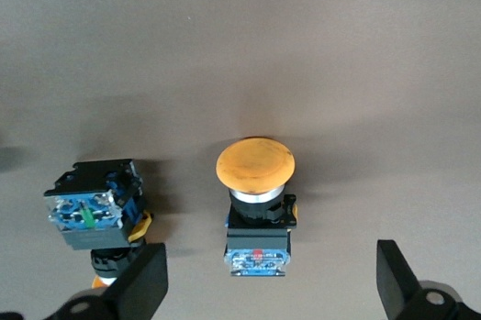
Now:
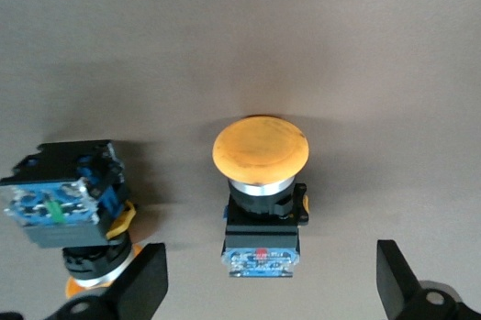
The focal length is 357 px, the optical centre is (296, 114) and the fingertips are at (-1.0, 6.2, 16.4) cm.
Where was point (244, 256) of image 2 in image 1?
[243, 256]
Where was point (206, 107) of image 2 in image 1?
[211, 131]
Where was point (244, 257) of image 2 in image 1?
[243, 257]
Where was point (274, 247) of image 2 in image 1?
[268, 248]
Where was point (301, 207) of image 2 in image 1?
[290, 214]
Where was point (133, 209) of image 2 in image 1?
[149, 218]
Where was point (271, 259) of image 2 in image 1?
[266, 260]
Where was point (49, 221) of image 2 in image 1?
[82, 226]
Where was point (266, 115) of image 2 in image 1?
[261, 136]
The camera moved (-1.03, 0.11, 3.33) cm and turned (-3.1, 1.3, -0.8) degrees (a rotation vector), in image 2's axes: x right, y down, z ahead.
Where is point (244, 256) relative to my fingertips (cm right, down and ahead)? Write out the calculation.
Same point in image 1: (243, 256)
Lens distortion: small
Corrected for the turn = (243, 256) rotated by (3.1, -1.3, 0.8) degrees = (234, 234)
Disparity in y = 234 - 256 = -22 px
Pixels from centre = 234 - 114 = 120 px
Depth = (focal length · move down - pixels from centre · move ahead) / disparity = (357 · 0.11 - 120 · 3.33) / (-22) = (39.27 - 399.6) / (-22) = -360.33 / (-22) = 16.4 cm
Right of the camera = (x - centre x) · depth / focal length = (244 - 296) · 16.4 / 357 = -2.4 cm
Down from the camera = (y - centre y) · depth / focal length = (256 - 114) · 16.4 / 357 = 6.5 cm
From the fingertips = (right, down, depth) - fingertips = (-2.4, 6.5, 16.4) - (-1.0, 6.2, 16.4) = (-1.4, 0.3, 0.0) cm
If I closed now, would that point be between the fingertips? yes
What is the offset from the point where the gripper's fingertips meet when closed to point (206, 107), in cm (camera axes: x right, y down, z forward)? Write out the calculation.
Same point in image 1: (211, 131)
Lens distortion: small
Corrected for the turn = (211, 131) rotated by (3.1, -1.3, 0.8) degrees = (202, 110)
Disparity in x = 202 - 206 = -4 px, too small to triangulate
Depth by eye ≈ 15.8 cm
Right of the camera = (x - centre x) · depth / focal length = (206 - 296) · 15.8 / 357 = -4.0 cm
Down from the camera = (y - centre y) · depth / focal length = (107 - 114) · 15.8 / 357 = -0.3 cm
From the fingertips = (right, down, depth) - fingertips = (-4.0, -0.3, 15.8) - (-1.0, 6.2, 16.4) = (-3.0, -6.5, -0.6) cm
If I closed now, would that point be between the fingertips? no
